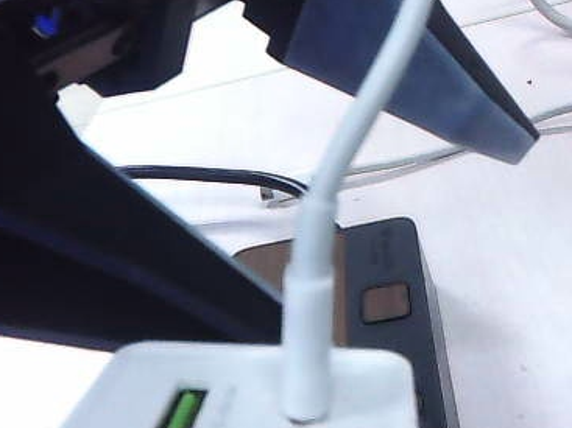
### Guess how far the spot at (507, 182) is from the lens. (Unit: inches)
roughly 11.9 inches

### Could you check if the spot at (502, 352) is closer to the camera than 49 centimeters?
yes

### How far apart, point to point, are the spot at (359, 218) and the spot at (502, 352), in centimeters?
roughly 9.8 centimeters

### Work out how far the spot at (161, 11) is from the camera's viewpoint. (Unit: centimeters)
roughly 14.6 centimeters

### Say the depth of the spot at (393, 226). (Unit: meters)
roughly 0.248 meters

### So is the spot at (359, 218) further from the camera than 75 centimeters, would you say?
no

